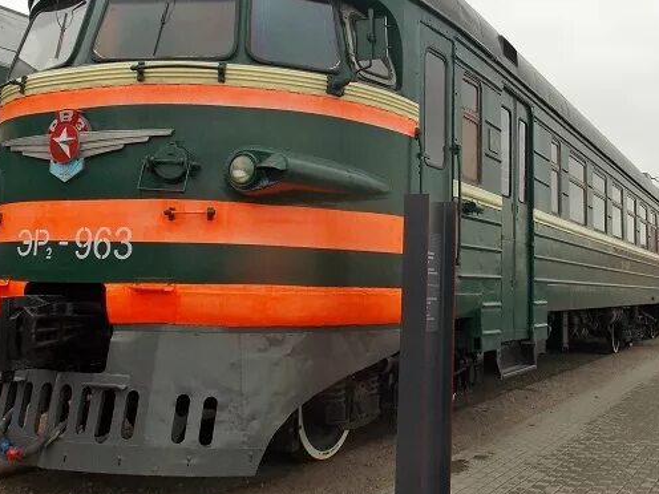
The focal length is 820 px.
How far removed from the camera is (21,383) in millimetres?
5042

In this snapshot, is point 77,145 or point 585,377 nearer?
point 77,145

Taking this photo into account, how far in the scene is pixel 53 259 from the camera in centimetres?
509

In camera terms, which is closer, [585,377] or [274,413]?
[274,413]

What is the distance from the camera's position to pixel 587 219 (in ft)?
36.0

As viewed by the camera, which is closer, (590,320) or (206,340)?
(206,340)

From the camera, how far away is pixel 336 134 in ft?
16.7

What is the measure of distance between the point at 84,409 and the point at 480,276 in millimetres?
3326

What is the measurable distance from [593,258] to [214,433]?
7738 mm

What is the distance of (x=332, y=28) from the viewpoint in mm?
5280

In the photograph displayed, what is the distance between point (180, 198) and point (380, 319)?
5.23 feet

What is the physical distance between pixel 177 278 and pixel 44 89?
1.57 meters

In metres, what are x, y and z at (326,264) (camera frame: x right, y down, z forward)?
(-0.02, 0.11, 5.05)

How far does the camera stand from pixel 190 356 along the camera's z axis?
15.6 feet

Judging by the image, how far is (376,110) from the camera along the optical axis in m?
5.34

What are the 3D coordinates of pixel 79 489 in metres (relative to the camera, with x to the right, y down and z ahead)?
(-1.55, 1.50, 5.37)

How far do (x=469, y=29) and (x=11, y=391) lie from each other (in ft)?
14.4

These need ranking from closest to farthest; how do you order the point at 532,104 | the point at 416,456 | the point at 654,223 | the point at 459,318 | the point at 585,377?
the point at 416,456 < the point at 459,318 < the point at 532,104 < the point at 585,377 < the point at 654,223

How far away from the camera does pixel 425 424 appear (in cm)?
435

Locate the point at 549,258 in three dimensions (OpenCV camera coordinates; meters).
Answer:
(2.41, 0.12, 8.87)

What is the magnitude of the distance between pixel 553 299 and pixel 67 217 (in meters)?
5.71

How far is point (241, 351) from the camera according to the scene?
4.77m

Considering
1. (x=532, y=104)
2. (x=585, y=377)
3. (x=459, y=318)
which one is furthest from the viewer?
(x=585, y=377)
